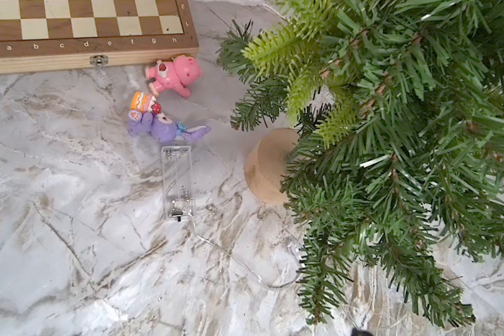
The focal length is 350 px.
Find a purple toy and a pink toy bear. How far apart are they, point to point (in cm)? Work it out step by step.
Purple toy: pixel (160, 126), depth: about 38.3 cm
Pink toy bear: pixel (178, 72), depth: about 41.8 cm
Gap across the image: about 6.5 cm
Depth gap = 41.8 - 38.3 = 3.5 cm
Total distance = sqrt(gap across the image^2 + depth gap^2) = sqrt(6.5^2 + 3.5^2) = 7.4 cm
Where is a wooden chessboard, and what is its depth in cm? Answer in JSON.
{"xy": [60, 16], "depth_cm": 39.3}
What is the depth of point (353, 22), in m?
0.164
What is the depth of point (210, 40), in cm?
47.9
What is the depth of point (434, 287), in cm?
23.6
